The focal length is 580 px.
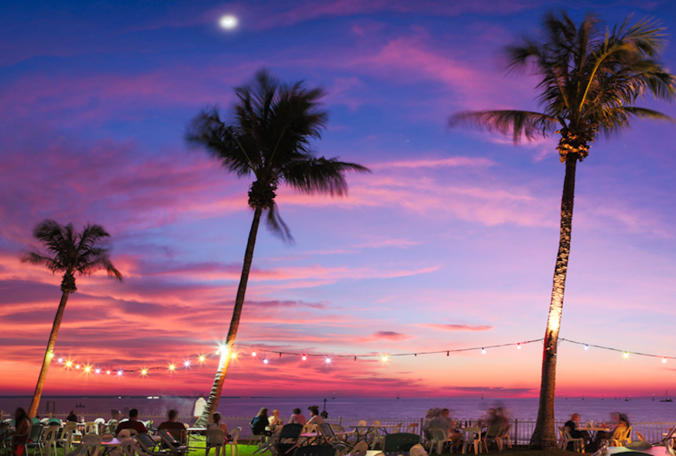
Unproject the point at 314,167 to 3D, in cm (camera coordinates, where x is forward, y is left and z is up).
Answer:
(2166, 86, 224)

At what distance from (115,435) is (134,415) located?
1.58 meters

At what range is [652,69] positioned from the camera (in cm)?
1683

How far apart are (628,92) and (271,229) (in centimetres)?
1285

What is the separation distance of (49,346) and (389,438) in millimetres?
21982

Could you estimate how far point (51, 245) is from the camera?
28.2 metres

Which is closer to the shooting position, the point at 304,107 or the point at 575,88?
the point at 575,88

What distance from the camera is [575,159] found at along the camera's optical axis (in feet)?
57.8

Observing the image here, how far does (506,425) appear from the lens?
1691 cm

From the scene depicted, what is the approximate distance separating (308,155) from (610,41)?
34.6 ft

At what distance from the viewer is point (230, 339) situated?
63.3 ft

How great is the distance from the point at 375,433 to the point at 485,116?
10.6 meters

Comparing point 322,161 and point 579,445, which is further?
point 322,161

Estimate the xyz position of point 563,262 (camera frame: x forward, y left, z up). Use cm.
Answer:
(1700, -654, -100)

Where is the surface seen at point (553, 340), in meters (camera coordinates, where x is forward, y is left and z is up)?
(16.30, -6.01, -3.15)

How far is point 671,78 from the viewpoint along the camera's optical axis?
679 inches

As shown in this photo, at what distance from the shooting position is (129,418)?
1448cm

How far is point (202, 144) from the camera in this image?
21766 millimetres

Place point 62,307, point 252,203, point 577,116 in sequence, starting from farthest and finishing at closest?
point 62,307, point 252,203, point 577,116

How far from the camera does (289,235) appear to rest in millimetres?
22141

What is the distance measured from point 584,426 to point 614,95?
35.7 feet

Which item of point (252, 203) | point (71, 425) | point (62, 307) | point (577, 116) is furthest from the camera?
point (62, 307)

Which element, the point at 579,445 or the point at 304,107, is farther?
the point at 304,107
